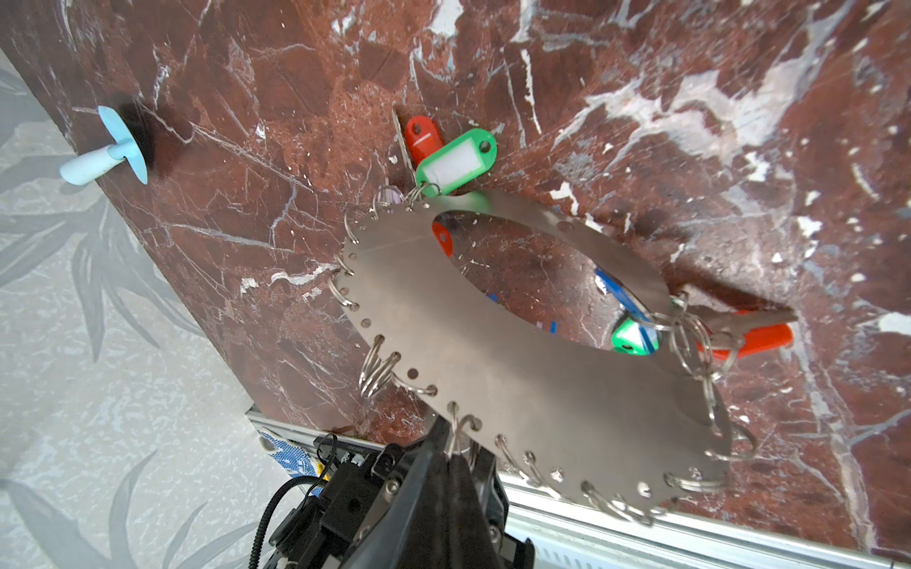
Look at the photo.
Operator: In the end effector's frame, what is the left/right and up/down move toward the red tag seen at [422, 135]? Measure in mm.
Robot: You'd move 9 mm to the left and 77 mm up.
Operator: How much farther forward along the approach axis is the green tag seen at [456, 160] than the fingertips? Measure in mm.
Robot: Approximately 118 mm.
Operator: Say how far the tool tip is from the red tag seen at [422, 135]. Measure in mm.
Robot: Close to 160 mm.
